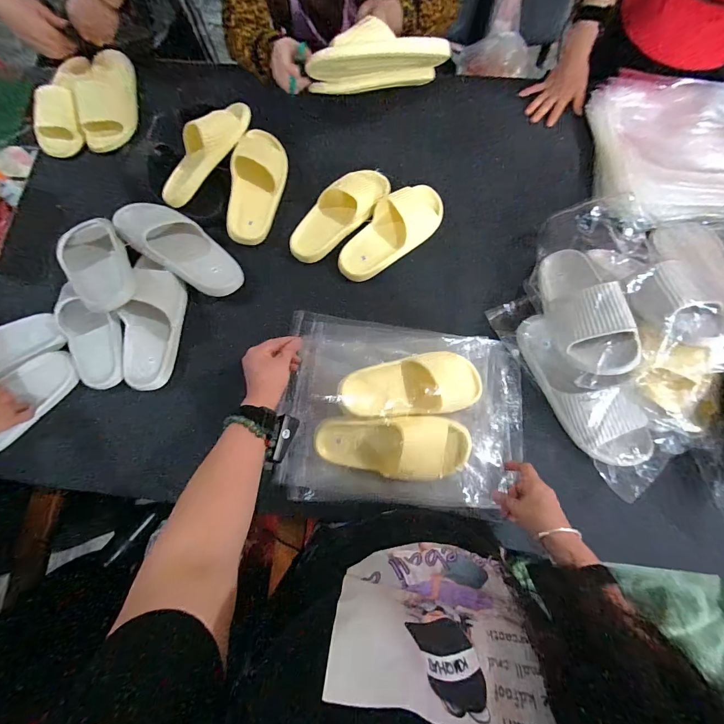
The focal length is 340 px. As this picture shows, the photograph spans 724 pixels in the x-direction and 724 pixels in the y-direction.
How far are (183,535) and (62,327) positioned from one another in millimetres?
547

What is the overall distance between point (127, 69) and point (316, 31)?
459 mm

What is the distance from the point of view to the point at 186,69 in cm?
79.9

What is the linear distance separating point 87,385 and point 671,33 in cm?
133.9

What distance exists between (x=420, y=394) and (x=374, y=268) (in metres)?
0.290

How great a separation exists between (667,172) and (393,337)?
23.99 inches

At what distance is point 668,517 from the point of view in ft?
1.984

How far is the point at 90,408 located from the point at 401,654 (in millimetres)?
705

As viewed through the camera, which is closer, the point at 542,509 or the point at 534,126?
the point at 542,509

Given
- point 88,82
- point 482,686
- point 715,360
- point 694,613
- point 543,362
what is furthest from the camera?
point 88,82

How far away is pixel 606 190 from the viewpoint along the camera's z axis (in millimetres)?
666

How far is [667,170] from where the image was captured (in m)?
0.627

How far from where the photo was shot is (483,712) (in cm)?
18.0

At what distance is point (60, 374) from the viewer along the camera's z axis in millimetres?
646

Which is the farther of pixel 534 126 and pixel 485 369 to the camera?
pixel 534 126

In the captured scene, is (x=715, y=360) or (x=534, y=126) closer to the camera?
(x=715, y=360)

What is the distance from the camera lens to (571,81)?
0.716 metres

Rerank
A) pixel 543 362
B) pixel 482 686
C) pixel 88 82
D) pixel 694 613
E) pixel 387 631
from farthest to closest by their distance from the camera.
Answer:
pixel 88 82, pixel 694 613, pixel 543 362, pixel 387 631, pixel 482 686

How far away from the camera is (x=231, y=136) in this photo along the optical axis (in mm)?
656

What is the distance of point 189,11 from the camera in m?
0.830

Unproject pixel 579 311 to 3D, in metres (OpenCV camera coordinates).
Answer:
(0.345, -0.081, 0.530)

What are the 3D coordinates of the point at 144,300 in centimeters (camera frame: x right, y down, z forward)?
(-39.5, -11.3, 61.5)

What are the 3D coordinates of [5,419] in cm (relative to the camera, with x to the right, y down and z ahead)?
(-61.3, 9.9, 58.8)
